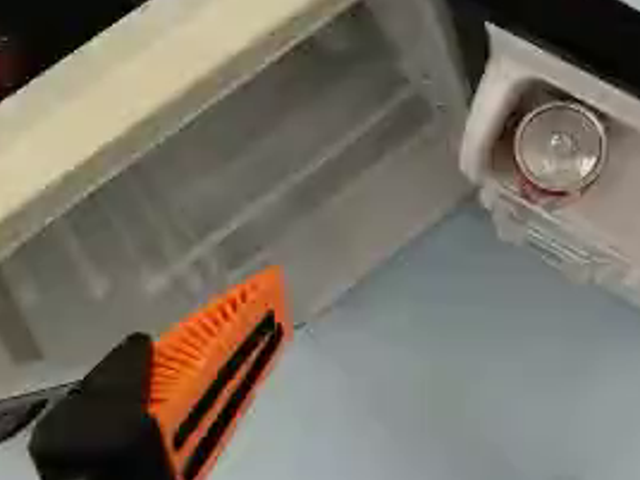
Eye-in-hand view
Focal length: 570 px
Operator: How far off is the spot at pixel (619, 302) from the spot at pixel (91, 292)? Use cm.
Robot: Around 75.8 centimeters.
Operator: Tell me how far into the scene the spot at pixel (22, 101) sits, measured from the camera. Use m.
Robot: It's roughly 0.321 meters from the lens.
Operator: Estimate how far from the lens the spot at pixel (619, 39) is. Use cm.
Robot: The depth is 23.6 centimeters.
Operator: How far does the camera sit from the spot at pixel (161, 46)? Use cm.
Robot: Looks like 30.0 centimeters.
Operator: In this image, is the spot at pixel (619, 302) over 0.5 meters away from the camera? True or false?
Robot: true
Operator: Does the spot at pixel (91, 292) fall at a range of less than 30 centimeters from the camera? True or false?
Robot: false
